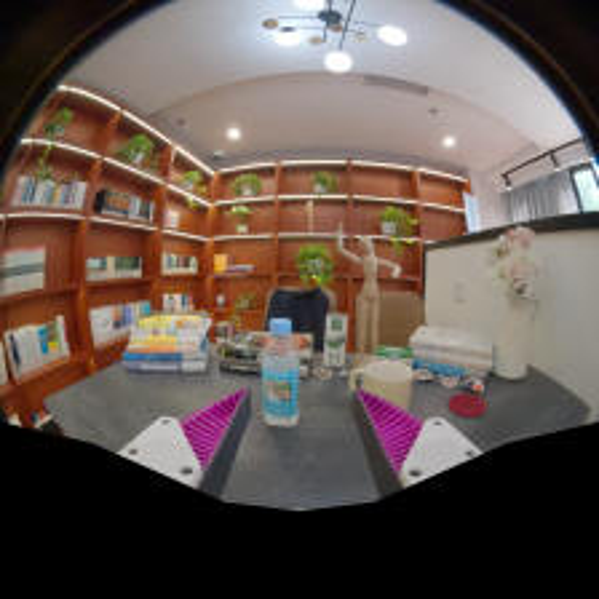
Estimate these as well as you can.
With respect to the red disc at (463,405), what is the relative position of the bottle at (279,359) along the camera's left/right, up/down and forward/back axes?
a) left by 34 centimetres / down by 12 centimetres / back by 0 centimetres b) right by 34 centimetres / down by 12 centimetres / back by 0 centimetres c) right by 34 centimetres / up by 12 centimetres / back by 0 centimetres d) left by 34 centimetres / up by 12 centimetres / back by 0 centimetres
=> d) left by 34 centimetres / up by 12 centimetres / back by 0 centimetres
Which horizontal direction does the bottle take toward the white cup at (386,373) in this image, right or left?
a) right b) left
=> a) right
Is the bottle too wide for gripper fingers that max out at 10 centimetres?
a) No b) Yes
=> a) No
